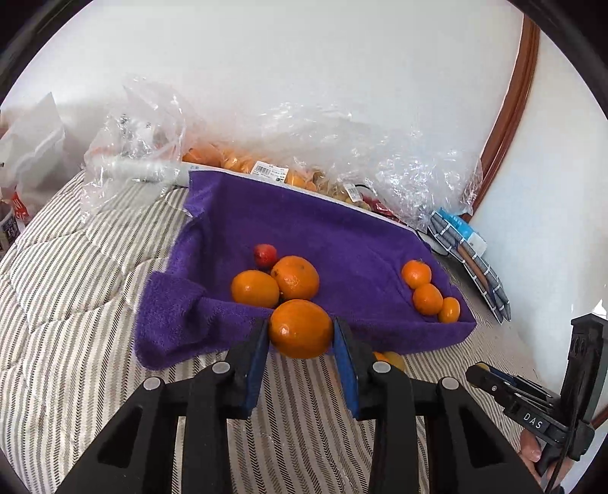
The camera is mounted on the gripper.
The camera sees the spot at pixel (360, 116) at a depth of 0.407 m.
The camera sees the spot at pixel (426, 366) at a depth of 0.201 m.
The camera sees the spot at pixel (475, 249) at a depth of 0.455 m.
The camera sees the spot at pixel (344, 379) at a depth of 0.084 m.
